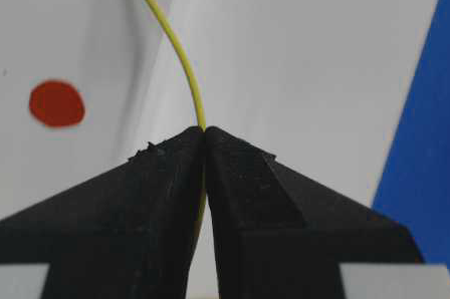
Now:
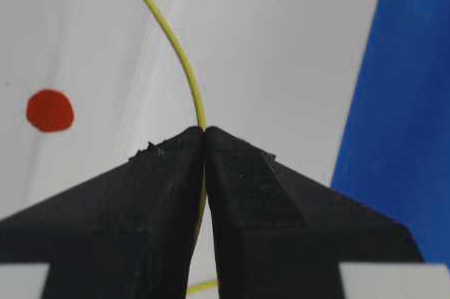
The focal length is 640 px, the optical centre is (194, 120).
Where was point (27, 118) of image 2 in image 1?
[31, 112]
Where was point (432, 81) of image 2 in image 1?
out of view
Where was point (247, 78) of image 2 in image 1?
[288, 60]
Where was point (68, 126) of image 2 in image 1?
[79, 121]
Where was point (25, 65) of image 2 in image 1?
[27, 51]
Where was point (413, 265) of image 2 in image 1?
on the gripper
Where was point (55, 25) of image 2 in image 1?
[62, 3]
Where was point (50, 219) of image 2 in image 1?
on the gripper
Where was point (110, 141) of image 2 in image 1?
[127, 140]
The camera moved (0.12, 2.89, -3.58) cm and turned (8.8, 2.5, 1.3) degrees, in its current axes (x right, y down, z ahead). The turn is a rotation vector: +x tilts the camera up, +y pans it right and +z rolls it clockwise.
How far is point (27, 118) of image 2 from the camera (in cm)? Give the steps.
Match in image 1: (31, 112)
Lens distortion: small
Corrected for the turn = (31, 112) rotated by (-8.8, -2.5, -1.3) degrees = (0, 216)
Shift in y = 216 − 118 = 98 px
Pixels from centre = 216 − 120 = 96 px
Depth = (focal length × move down − pixels from centre × move ahead) / shift = (640 × 2.89 − 96 × (-3.58)) / 98 = (1849.6 − (-343.68)) / 98 = 2193.28 / 98 = 22.4 cm
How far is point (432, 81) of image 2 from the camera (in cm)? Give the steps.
Match in image 1: out of view, so can't triangulate
Depth ≈ 26.6 cm
